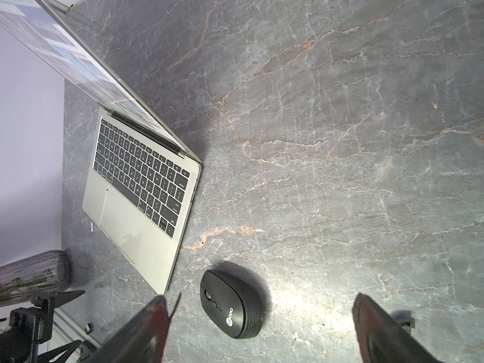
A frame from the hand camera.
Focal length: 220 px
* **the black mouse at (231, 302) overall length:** 93 mm
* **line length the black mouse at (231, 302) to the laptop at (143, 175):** 250 mm
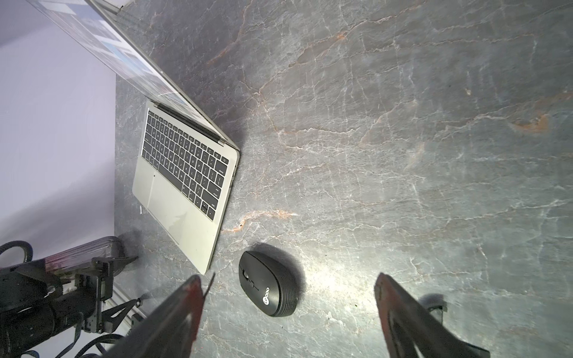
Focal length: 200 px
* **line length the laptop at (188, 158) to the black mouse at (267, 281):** 249 mm
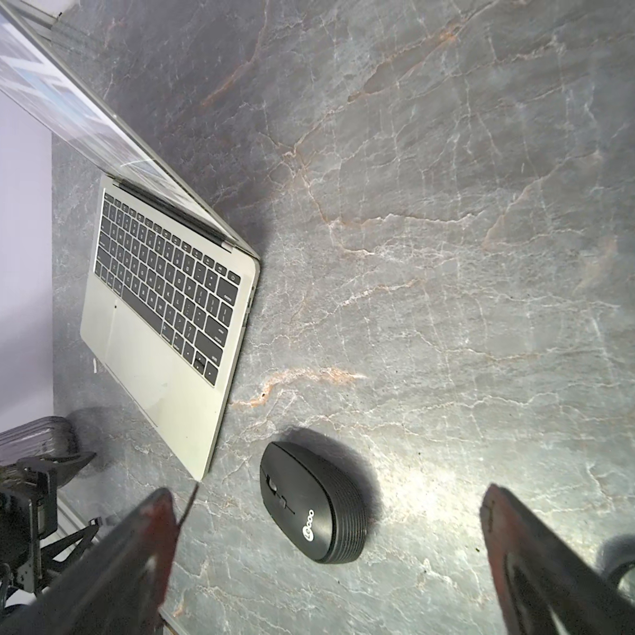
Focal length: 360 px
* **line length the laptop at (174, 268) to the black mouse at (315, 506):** 254 mm
